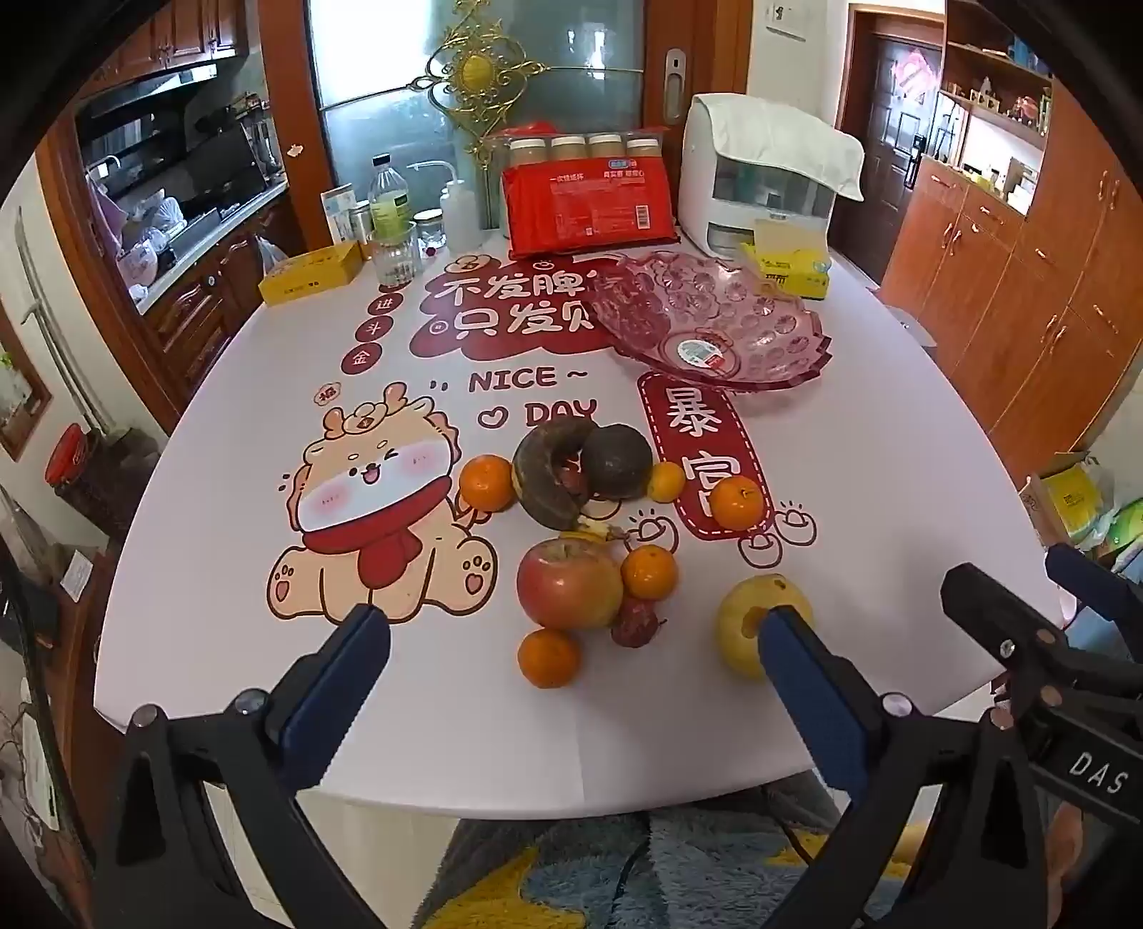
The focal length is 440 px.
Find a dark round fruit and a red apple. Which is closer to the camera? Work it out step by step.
Dark round fruit: pixel (616, 459), depth ~ 32.5 cm
Red apple: pixel (569, 585), depth ~ 25.3 cm
Compare the depths: 25.3 < 32.5
Answer: red apple
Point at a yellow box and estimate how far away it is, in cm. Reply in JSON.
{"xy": [323, 269], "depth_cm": 59.7}
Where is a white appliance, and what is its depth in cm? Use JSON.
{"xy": [756, 159], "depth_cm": 47.0}
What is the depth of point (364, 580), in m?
0.319
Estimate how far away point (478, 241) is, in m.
0.676
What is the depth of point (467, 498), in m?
0.342
